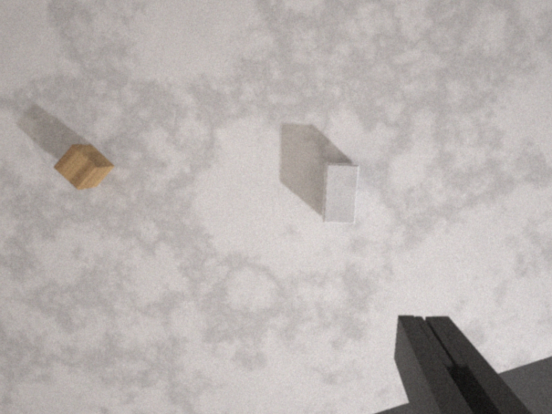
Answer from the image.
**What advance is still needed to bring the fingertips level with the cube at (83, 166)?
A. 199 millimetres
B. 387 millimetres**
A

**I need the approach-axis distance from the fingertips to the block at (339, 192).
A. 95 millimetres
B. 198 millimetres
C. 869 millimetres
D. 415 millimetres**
B

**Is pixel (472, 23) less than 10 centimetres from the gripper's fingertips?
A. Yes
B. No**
B

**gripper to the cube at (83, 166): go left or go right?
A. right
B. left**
B

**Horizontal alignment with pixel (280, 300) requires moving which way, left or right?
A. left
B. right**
A

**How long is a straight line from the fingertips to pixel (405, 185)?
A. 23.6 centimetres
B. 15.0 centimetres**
A

